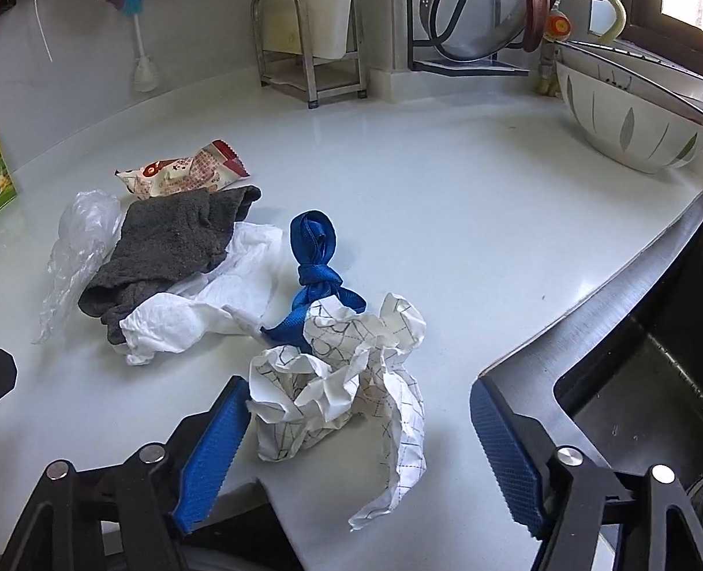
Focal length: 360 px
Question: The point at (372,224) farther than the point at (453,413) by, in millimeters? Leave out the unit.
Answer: 88

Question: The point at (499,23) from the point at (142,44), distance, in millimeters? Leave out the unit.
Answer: 533

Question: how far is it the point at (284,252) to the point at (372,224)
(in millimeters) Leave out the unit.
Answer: 56

